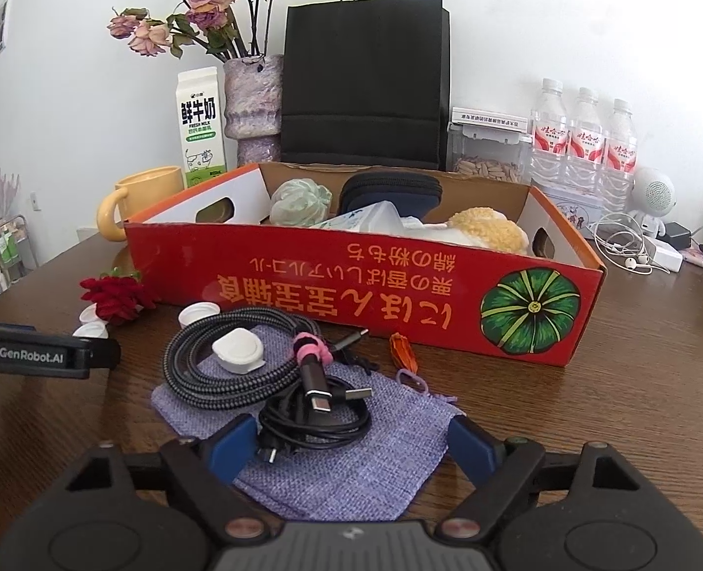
Input: What is the distance between the camera and the small white charger seen at (238, 355)? A rough figure will do. Tell me briefly.
Output: Maybe 0.19 m.
Input: So how far is the purple pouch seen at (354, 466) from the green ball seen at (300, 204)? A rough figure will do. Tell me briefly.
Output: My estimate is 0.30 m.
Input: Which is the closer of the two, the red box seen at (354, 293) or the purple pouch seen at (354, 466)? Tell me briefly.
Output: The purple pouch, by the look of it.
Input: Tell me: point (423, 137) or the red flower seen at (117, 298), which is nearer the camera? Tell me briefly.
Output: The red flower seen at (117, 298), I think.
Input: What's the camera depth reading for point (160, 234)? A rough figure will do. Tell me briefly.
Output: Around 0.23 m.
Input: the green ball seen at (300, 204) or point (640, 396) nearer to camera
Tell me briefly.
Output: It's point (640, 396).
Input: Who's farther from the camera here, point (66, 387) or point (266, 431)? Tell me briefly.
Output: point (66, 387)
Input: Looking at this photo, what's the depth of the dark case seen at (393, 192)? A rough figure will do. Tell me briefly.
Output: Somewhere near 0.24 m.
